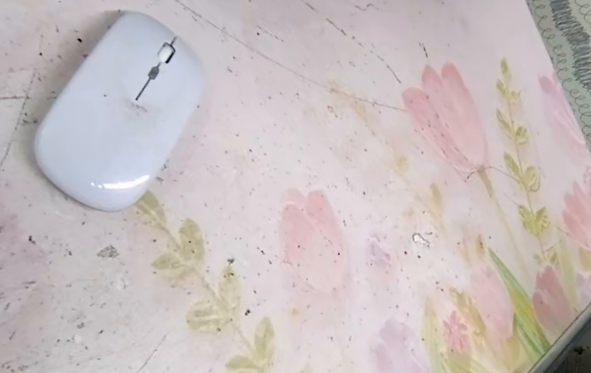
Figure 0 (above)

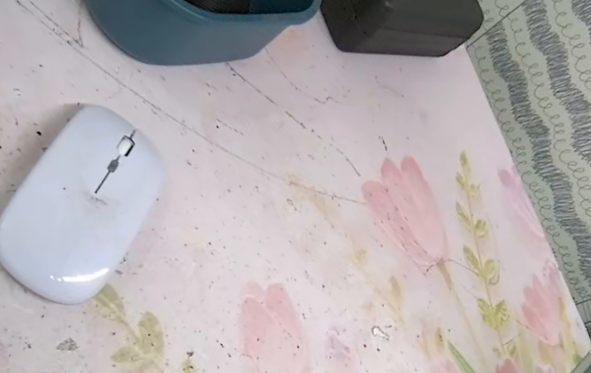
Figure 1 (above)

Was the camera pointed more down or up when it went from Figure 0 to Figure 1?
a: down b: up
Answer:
b
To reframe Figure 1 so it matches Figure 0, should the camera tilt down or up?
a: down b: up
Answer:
a
